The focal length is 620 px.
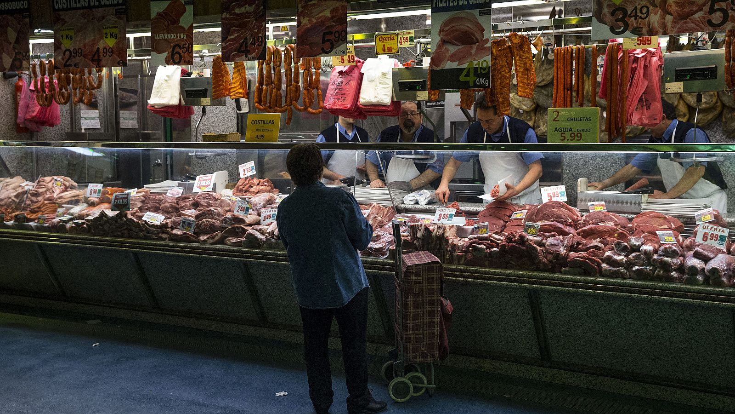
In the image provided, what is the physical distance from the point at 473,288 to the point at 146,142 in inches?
118

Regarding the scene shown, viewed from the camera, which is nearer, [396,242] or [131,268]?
[396,242]

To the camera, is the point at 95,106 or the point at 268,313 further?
the point at 95,106

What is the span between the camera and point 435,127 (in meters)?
7.00

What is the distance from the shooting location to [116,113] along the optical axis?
31.5 ft

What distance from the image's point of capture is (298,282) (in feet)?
12.1

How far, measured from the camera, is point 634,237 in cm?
392

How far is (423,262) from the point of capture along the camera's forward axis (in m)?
3.81

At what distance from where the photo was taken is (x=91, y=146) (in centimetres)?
564

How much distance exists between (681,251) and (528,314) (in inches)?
38.8

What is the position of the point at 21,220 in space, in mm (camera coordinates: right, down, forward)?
(-3223, 126, 5816)

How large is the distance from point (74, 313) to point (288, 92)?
2.95 m

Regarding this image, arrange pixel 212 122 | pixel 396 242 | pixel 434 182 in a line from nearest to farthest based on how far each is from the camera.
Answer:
1. pixel 396 242
2. pixel 434 182
3. pixel 212 122

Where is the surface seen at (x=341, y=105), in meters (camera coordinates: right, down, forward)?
(-0.26, -1.01, 6.25)

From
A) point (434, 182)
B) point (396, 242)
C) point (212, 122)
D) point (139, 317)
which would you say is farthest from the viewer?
point (212, 122)

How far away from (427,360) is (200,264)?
7.08 feet

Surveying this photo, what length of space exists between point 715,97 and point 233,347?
5341mm

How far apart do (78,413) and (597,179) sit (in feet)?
12.3

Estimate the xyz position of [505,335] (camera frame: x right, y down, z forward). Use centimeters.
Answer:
(93, 86, 421)

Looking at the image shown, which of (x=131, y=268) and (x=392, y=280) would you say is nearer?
(x=392, y=280)

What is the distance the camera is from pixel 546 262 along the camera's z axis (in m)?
3.92

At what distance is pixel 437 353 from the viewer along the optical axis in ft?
12.7

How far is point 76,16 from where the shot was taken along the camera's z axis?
559 centimetres
